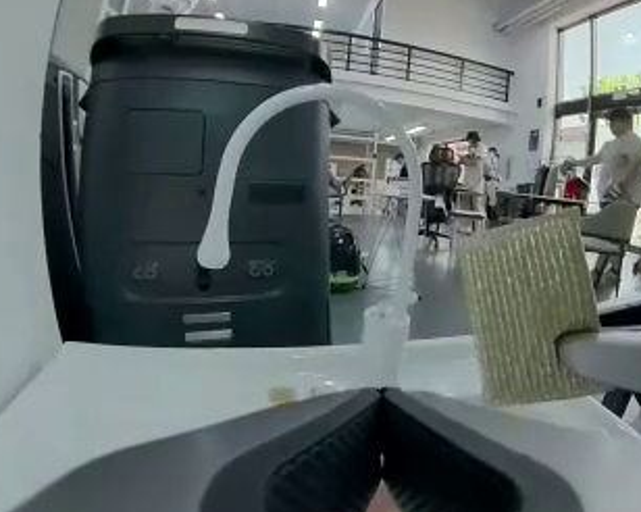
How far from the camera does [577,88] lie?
14.686 feet

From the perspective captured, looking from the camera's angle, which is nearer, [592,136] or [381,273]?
[381,273]

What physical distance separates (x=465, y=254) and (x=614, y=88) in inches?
266.80

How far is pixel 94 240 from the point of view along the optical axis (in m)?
0.596

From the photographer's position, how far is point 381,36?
210.21 inches

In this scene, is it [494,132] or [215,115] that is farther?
[494,132]

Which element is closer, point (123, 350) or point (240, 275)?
point (123, 350)

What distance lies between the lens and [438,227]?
394.4 centimetres

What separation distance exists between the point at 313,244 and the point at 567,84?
7403mm

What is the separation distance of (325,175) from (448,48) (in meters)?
6.882

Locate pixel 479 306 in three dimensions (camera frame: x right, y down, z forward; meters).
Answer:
(0.108, 0.037, 0.196)

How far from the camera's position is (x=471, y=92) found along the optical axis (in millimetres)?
5881

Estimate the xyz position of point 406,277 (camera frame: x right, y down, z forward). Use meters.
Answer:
(0.099, 0.026, 0.352)

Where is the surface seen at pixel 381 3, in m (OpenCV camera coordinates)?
(1.041, -4.958, 4.958)

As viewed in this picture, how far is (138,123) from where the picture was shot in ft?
1.810

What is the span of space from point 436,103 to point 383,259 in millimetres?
4759

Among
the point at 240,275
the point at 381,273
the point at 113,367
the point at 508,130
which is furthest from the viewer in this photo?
the point at 508,130

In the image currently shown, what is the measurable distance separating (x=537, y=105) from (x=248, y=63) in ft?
23.847

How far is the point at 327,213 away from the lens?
74.4 cm

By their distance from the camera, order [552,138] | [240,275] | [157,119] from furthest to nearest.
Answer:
[552,138] → [240,275] → [157,119]

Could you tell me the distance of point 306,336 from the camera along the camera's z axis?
747mm

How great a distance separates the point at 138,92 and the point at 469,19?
7472 millimetres

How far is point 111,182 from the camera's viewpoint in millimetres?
572
